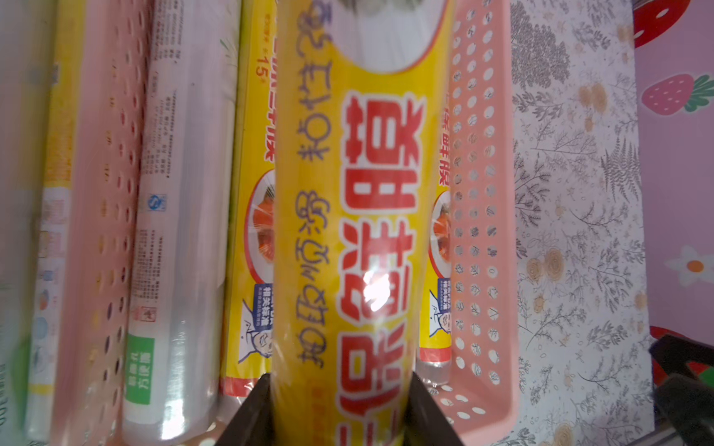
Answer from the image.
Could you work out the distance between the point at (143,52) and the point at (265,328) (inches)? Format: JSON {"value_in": 7}
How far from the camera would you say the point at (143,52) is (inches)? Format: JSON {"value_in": 6}
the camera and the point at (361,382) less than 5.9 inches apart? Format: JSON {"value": true}
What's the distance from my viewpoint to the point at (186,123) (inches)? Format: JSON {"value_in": 6}
